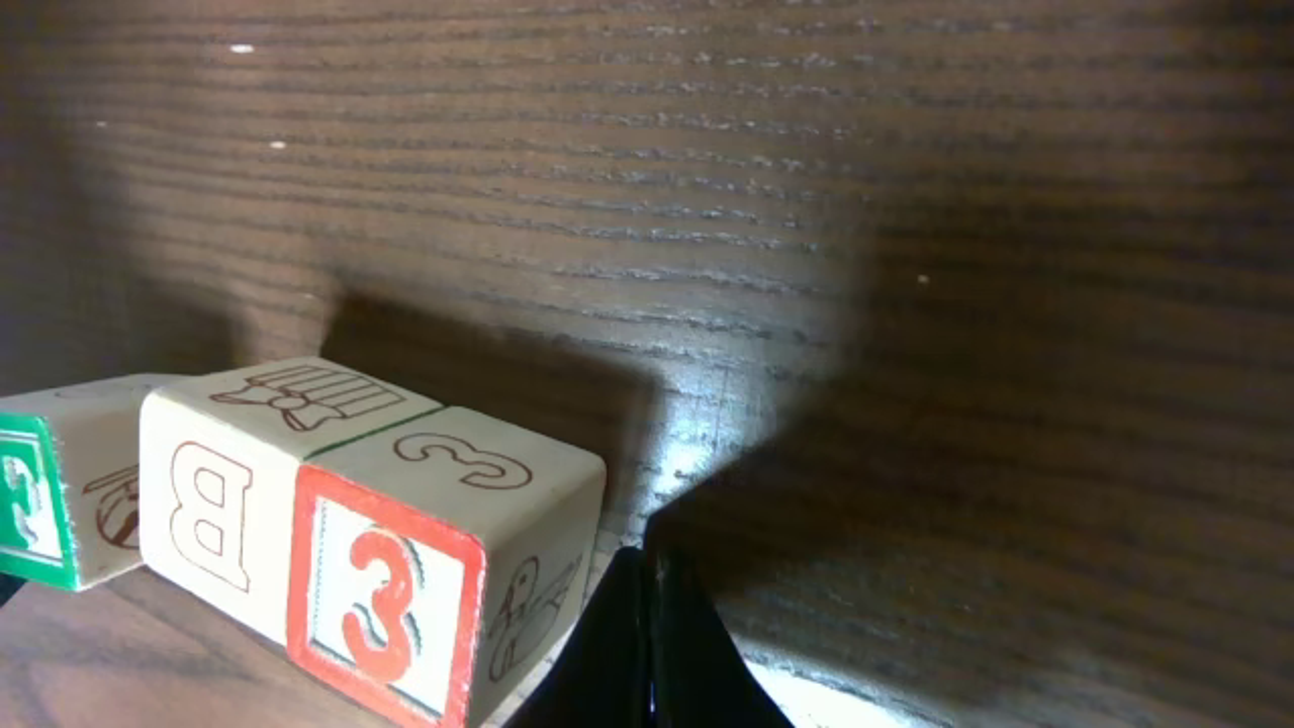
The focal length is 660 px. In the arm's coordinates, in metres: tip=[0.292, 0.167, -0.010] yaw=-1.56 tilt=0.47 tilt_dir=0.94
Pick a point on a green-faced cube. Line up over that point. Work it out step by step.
Green-faced cube: pixel (69, 425)
Going straight down, the gripper lands at: (649, 590)
Error right in the image ≈ -0.087 m
Error up in the image ≈ 0.023 m
Image right, in the arm's axes = (cos(yaw), sin(yaw)) = (cos(-1.56), sin(-1.56)) = (0.011, -1.000)
Image up, in the arm's axes = (-sin(yaw), cos(yaw)) = (1.000, 0.011)
Move = error right × image right + error up × image up = -0.087 × (0.011, -1.000) + 0.023 × (1.000, 0.011) = (0.022, 0.087) m
Target = tip + move = (0.292, 0.167) + (0.022, 0.087) = (0.314, 0.254) m
Length of the move = √(0.022² + 0.087²) = 0.090 m
Already lined up (within 0.02 m)? 0.090 ≥ 0.02, so no
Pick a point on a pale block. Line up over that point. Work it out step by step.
Pale block: pixel (235, 423)
Going straight down, the gripper lands at: (649, 590)
Error right in the image ≈ -0.046 m
Error up in the image ≈ 0.028 m
Image right, in the arm's axes = (cos(yaw), sin(yaw)) = (cos(-1.56), sin(-1.56)) = (0.011, -1.000)
Image up, in the arm's axes = (-sin(yaw), cos(yaw)) = (1.000, 0.011)
Move = error right × image right + error up × image up = -0.046 × (0.011, -1.000) + 0.028 × (1.000, 0.011) = (0.027, 0.046) m
Target = tip + move = (0.292, 0.167) + (0.027, 0.046) = (0.319, 0.213) m
Length of the move = √(0.027² + 0.046²) = 0.053 m
Already lined up (within 0.02 m)? 0.053 ≥ 0.02, so no
